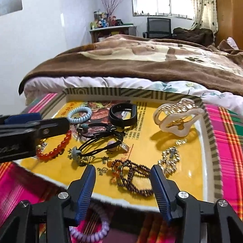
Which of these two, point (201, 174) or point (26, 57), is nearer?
point (201, 174)

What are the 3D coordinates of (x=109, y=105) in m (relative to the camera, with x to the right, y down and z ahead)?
(-0.026, -0.036, 0.309)

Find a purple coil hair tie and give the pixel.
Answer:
(91, 233)

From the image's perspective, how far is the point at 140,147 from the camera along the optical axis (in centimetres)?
20.9

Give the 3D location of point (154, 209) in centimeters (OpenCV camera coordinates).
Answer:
(3.1, 8.2, 10.9)

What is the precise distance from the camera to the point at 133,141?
0.716ft

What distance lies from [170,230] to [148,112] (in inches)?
8.35

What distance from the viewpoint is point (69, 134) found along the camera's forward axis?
23.5 centimetres

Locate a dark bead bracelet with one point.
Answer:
(134,180)

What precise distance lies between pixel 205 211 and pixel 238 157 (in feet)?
0.613

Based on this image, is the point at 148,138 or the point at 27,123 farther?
the point at 148,138

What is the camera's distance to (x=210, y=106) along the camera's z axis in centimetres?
28.6

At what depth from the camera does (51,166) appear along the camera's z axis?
192 mm

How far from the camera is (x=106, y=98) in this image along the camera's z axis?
0.325 meters

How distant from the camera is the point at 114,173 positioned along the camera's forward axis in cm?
17.9

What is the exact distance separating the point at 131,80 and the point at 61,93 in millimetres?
288

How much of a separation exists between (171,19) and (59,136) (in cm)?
272.0

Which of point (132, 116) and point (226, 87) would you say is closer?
point (132, 116)

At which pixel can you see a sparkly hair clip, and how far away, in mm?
[181, 123], 224 mm

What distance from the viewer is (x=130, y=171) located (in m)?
0.170
